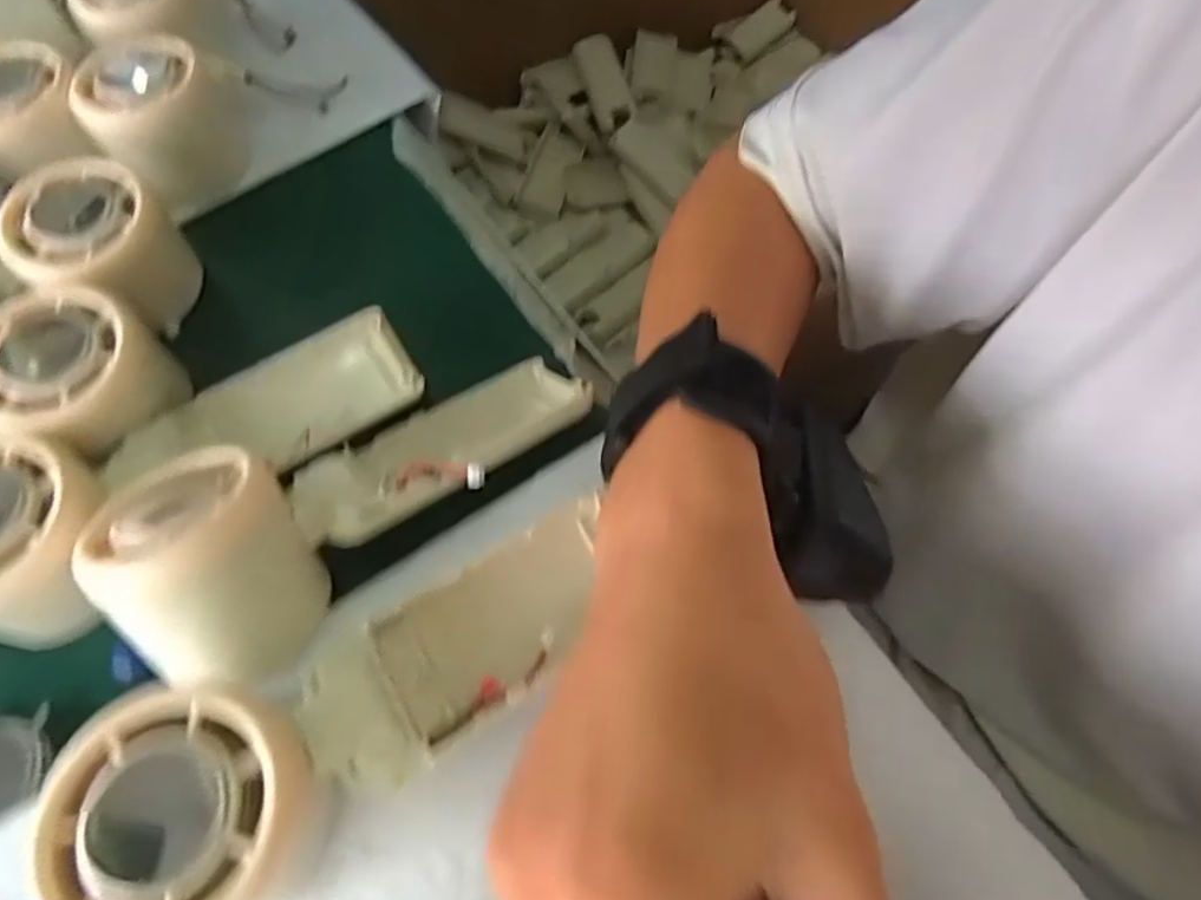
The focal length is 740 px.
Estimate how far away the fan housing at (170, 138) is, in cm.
34.1
